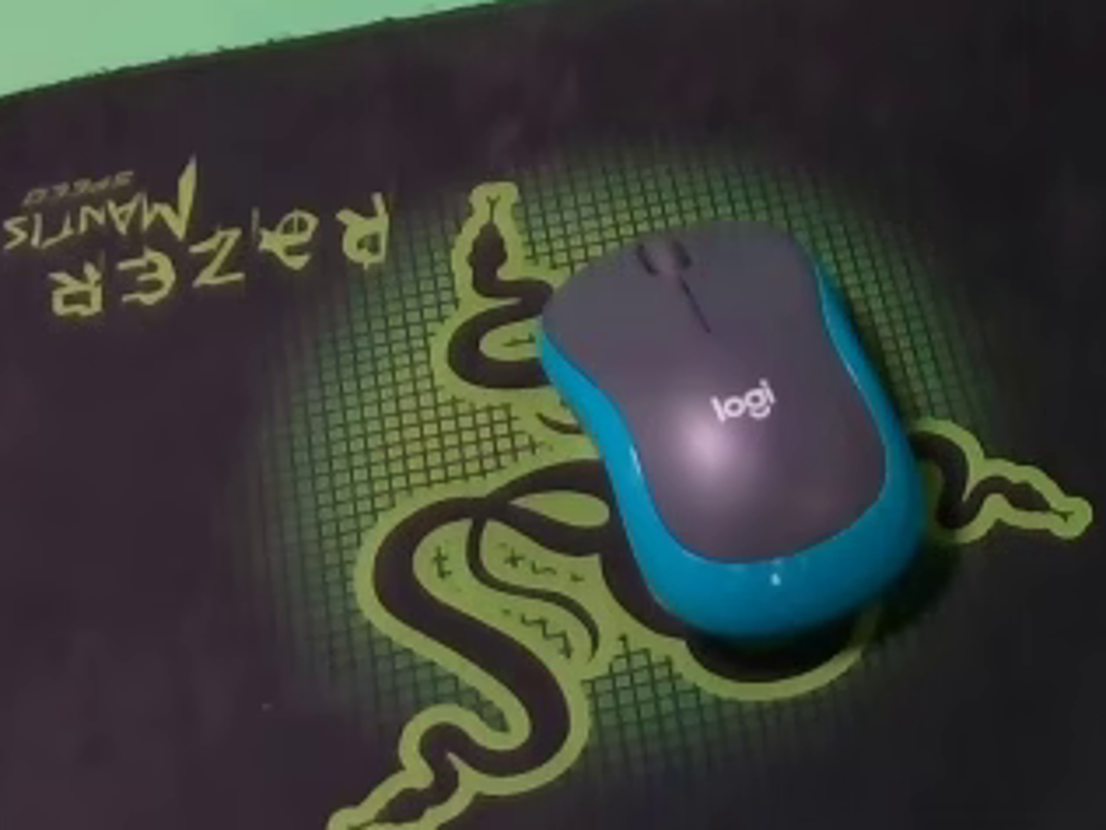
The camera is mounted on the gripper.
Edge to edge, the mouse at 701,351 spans 51 millimetres.
